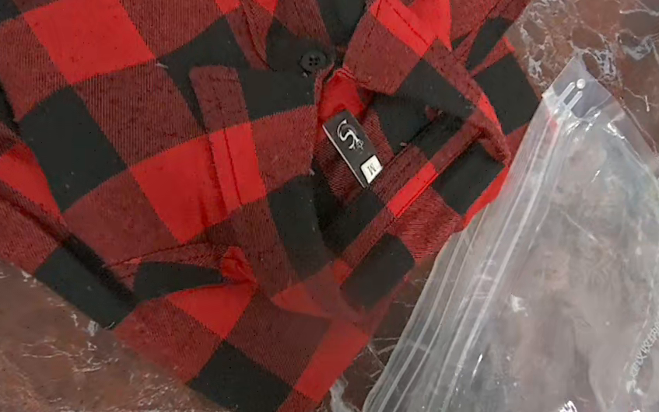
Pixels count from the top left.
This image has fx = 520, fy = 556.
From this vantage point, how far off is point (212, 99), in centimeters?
about 24.7 cm
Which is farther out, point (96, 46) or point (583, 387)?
point (583, 387)
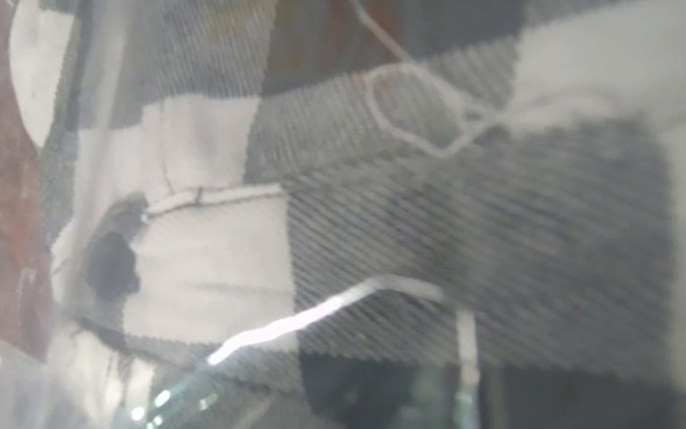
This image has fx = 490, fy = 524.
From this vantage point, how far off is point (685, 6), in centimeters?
about 6.4 cm
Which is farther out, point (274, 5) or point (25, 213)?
point (25, 213)
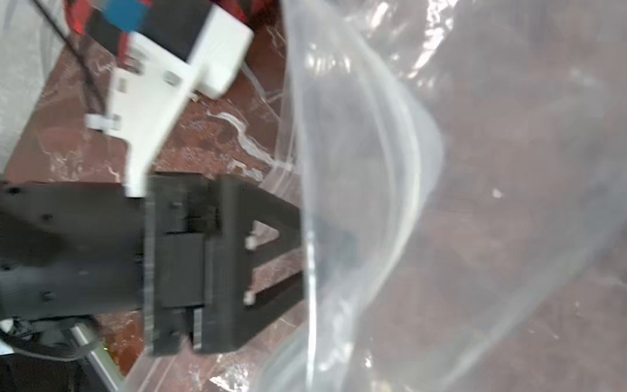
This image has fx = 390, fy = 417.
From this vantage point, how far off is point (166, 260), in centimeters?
about 14.2 cm
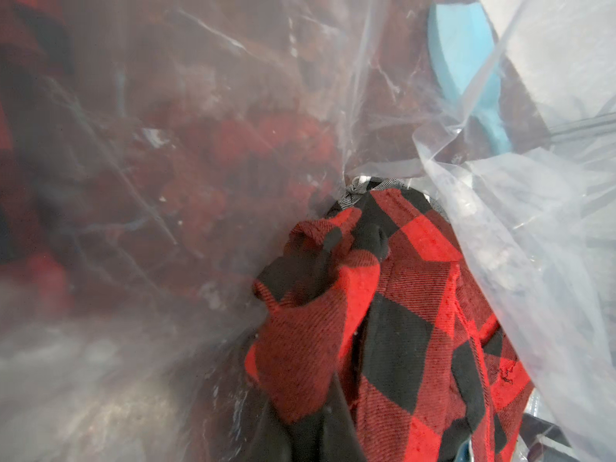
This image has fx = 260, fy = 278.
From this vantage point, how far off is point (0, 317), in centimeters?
about 11.5 cm
